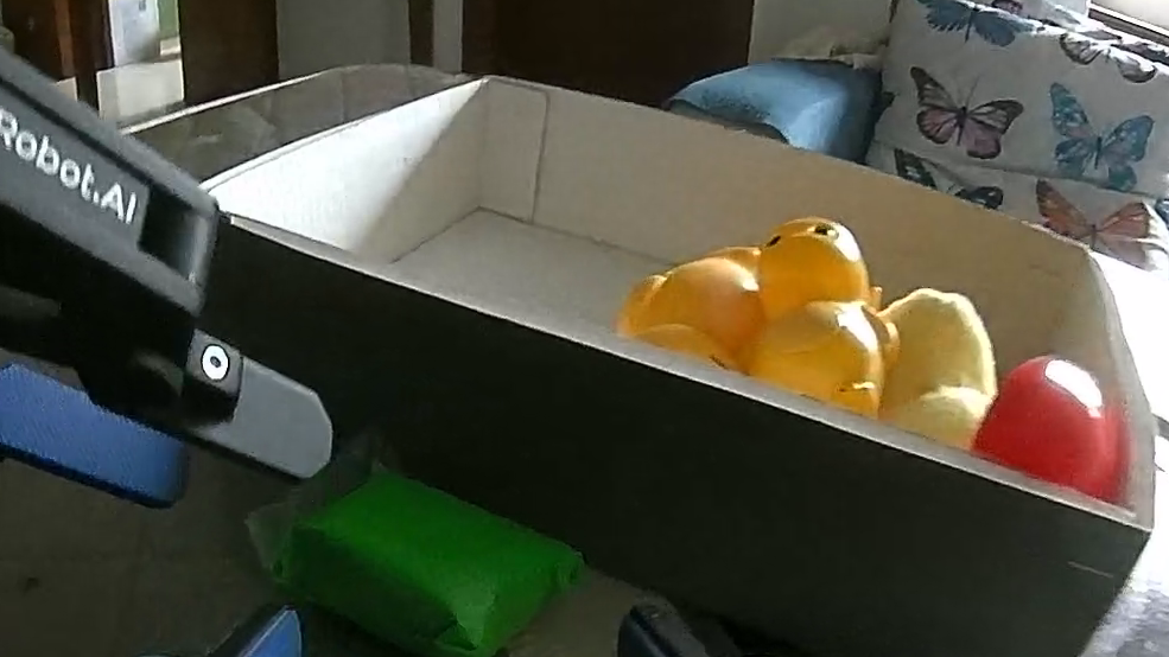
Which way across the photo must the red ball be dragged so that it reaches the green packet? Answer right or left.

Left.

Relative to the green packet, tell me if the plush chick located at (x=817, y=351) is right or left in the image.

Right.

Across the image, toward the box located at (x=429, y=292), which way does the plush chick need to go? Left or right?

Left.

